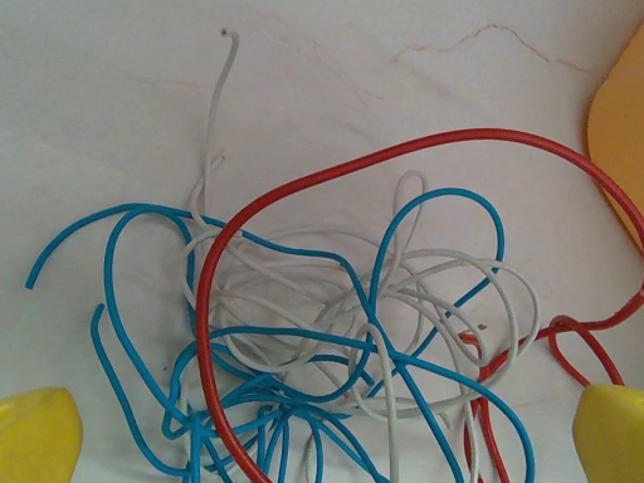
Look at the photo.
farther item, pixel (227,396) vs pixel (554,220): Pixel (554,220).
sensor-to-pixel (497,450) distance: 0.19 m.
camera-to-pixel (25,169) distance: 0.13 m.
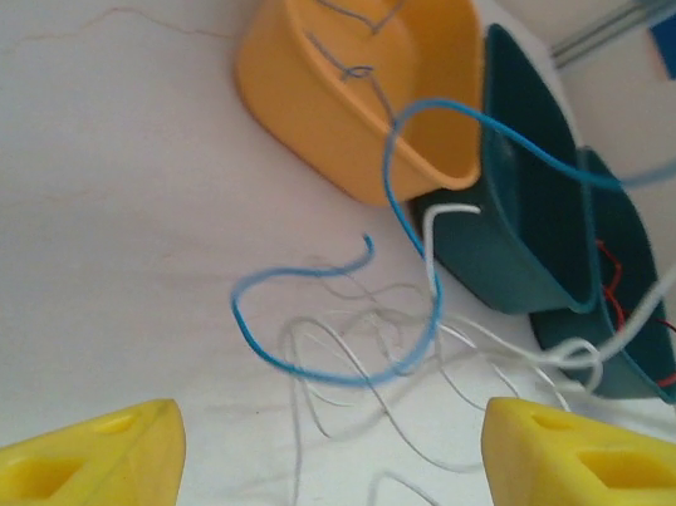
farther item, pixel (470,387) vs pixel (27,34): Pixel (470,387).
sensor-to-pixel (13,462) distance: 0.07 m.
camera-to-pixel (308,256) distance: 0.27 m.
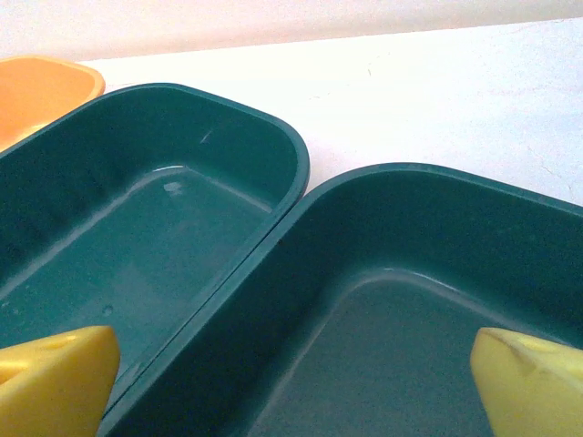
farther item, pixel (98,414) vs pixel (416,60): Pixel (416,60).
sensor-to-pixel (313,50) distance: 0.38 m.
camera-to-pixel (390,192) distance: 0.16 m.
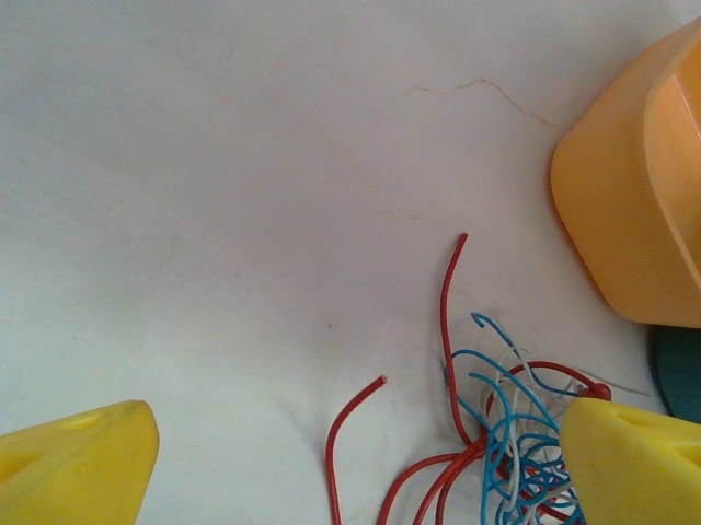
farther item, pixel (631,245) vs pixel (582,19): Pixel (582,19).
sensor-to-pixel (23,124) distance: 0.14 m.
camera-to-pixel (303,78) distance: 0.19 m.
